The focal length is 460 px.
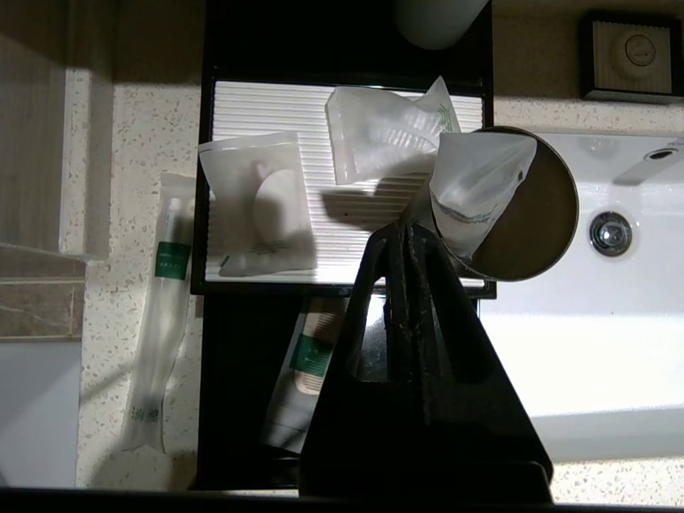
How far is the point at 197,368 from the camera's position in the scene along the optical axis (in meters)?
0.379

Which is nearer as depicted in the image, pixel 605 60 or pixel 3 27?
pixel 3 27

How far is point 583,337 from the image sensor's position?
553 mm

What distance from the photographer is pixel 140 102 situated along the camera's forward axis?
15.77 inches

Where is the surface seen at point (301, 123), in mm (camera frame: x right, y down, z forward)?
(-29, -96, 336)

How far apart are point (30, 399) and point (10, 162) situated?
0.423 metres

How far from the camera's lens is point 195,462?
1.223 ft

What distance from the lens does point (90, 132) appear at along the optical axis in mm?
358

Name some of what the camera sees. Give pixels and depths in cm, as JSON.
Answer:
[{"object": "open black drawer", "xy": [241, 385], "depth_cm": 36.9}, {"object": "green label", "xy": [307, 357], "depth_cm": 36.7}, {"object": "narrow packet", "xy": [157, 342], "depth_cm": 36.7}, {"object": "worktop", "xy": [99, 399], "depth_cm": 37.2}]

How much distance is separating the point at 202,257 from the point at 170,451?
16.7cm

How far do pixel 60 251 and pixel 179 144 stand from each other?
0.416ft

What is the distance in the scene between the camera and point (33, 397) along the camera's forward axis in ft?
1.918

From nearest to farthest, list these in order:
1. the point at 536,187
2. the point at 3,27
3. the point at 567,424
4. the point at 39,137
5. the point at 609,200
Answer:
the point at 536,187 < the point at 3,27 < the point at 39,137 < the point at 567,424 < the point at 609,200

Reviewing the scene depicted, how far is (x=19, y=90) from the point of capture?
29.5 centimetres

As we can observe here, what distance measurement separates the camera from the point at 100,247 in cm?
36.8

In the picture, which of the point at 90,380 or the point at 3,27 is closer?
the point at 3,27

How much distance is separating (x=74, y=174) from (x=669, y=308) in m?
0.662

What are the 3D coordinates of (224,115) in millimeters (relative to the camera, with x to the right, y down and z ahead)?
(-84, -101, 335)
